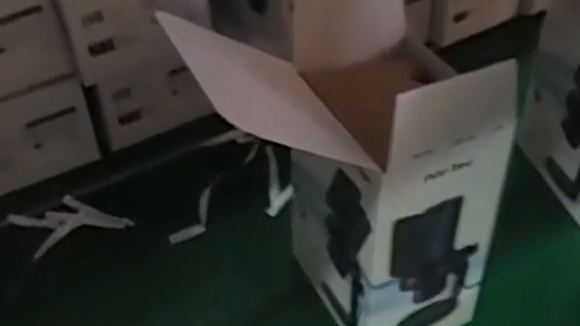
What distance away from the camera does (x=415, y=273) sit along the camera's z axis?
2.054 ft

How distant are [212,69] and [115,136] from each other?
448mm

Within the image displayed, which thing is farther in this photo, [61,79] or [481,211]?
[61,79]

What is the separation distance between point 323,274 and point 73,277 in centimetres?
26.9

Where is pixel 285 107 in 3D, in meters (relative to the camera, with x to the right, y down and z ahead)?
(-0.003, -0.038, 0.523)

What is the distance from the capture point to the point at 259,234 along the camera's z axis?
2.741 feet

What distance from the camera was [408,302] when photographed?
0.649 m

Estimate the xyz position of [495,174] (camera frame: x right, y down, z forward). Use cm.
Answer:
(16.1, 0.9, 59.3)

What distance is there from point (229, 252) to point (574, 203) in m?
0.375

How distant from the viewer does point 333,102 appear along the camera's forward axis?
63.8 centimetres

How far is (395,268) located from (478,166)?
0.106 m

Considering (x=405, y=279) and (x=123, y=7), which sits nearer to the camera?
(x=405, y=279)

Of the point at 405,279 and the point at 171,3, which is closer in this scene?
the point at 405,279

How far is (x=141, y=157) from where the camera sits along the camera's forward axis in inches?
36.97

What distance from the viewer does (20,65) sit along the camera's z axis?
2.668 feet

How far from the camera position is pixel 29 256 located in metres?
0.796

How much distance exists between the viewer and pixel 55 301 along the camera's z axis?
2.545ft

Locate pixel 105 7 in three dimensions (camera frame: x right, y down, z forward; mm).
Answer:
(-191, -160, 786)

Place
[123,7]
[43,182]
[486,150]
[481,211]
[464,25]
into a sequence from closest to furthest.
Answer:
[486,150] < [481,211] < [123,7] < [43,182] < [464,25]

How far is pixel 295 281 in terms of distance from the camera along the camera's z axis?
802 mm

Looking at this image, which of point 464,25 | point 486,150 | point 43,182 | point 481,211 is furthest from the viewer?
point 464,25

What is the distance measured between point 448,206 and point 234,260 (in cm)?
29.6

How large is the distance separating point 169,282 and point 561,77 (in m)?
0.463
